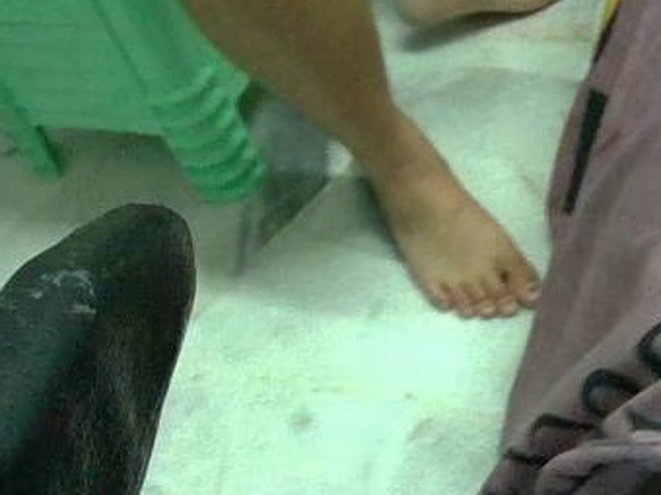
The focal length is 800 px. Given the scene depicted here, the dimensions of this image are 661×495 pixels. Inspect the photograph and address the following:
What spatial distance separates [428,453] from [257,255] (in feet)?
0.975

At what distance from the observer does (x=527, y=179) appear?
82.3 centimetres

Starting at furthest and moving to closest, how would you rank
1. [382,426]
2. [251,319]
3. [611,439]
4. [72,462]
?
[251,319] → [382,426] → [611,439] → [72,462]

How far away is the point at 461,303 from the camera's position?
0.747 meters

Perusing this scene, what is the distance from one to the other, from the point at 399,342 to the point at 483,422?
0.114 m

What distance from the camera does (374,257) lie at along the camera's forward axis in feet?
2.708

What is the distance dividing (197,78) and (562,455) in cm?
62.4

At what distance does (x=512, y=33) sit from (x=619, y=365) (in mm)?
781

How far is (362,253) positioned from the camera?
0.833 m

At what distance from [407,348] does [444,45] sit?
430mm

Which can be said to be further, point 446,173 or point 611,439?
point 446,173

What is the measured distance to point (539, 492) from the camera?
328 millimetres

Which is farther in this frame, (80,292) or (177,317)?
(177,317)

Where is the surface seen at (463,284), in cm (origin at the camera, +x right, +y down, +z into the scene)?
(12.5, 3.4, 74.2)

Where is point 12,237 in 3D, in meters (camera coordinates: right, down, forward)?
(-0.398, -0.014, 1.026)

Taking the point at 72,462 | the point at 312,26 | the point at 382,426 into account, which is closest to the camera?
the point at 72,462

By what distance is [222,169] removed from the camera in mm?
888

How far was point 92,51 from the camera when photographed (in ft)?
2.673

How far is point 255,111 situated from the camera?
3.334ft

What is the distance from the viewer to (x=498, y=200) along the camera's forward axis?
2.678ft

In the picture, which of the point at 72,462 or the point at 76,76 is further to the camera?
the point at 76,76

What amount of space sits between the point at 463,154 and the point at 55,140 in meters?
0.593

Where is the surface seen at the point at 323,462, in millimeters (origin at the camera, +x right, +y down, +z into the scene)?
(-5, 187, 707)
